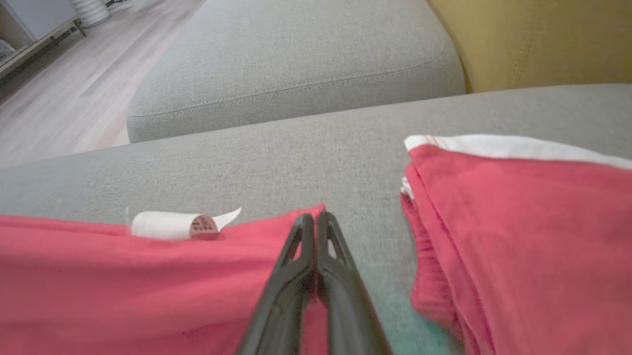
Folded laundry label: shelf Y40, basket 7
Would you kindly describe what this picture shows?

A gripper reaches toward red cloth on a grey upholstered surface, with a folded red and white cloth on the right and grey and yellow cushions behind.

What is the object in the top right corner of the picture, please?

A yellow cushion or backrest

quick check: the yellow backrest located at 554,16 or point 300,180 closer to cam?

point 300,180

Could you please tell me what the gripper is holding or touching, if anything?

The gripper's fingertips are at the edge of a piece of red fabric.

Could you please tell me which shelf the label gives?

Shelf Y40

